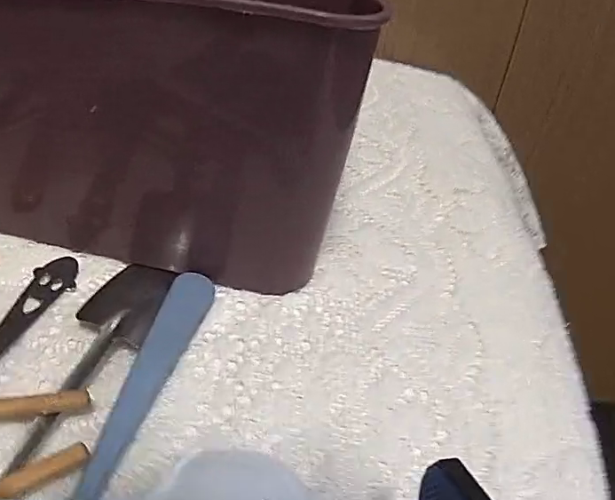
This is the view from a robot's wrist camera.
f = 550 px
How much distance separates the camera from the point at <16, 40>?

Depth: 13.8 centimetres.

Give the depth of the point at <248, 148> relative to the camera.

Approximately 15.8 centimetres.

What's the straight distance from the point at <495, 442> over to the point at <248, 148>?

About 12.5 centimetres.

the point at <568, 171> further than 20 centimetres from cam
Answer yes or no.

Yes

